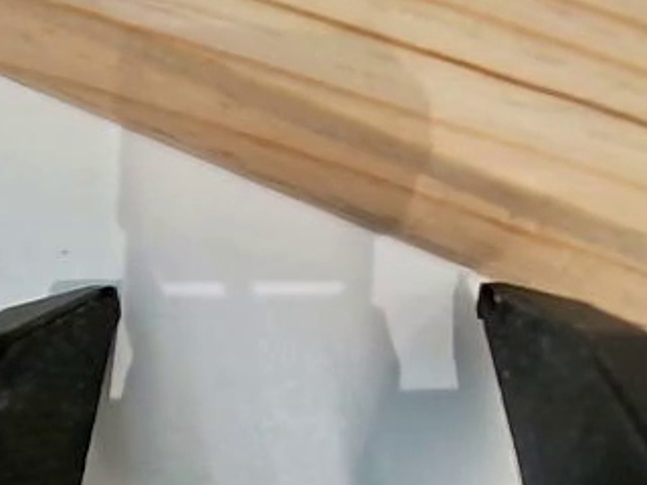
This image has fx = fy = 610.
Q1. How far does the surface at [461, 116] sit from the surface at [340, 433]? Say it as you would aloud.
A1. Five centimetres.

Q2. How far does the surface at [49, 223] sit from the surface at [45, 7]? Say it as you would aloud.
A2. Three centimetres.

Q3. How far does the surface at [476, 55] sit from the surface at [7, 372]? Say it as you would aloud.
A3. Eight centimetres.

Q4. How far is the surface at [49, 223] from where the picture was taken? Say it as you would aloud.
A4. Ten centimetres.

